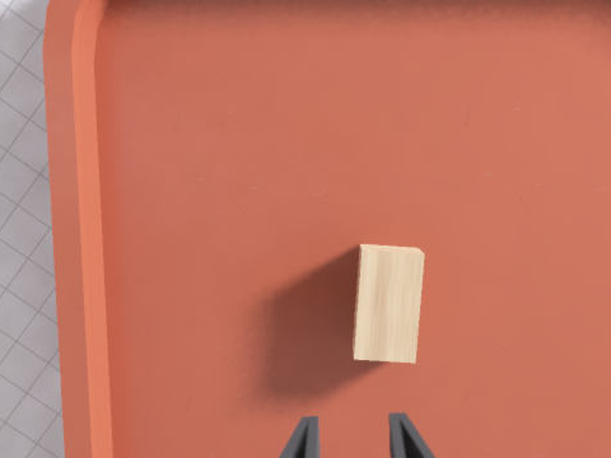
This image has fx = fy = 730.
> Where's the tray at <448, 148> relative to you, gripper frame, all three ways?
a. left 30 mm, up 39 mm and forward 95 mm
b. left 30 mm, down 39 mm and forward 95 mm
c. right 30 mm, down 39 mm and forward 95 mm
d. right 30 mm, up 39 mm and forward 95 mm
d.
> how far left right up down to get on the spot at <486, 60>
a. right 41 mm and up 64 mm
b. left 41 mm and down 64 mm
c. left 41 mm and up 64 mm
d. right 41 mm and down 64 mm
a.
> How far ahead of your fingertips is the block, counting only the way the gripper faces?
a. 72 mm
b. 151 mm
a.
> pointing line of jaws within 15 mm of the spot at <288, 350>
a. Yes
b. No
b.
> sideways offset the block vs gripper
right 11 mm
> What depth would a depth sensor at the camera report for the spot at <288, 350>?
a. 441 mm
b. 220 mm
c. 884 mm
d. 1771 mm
b.
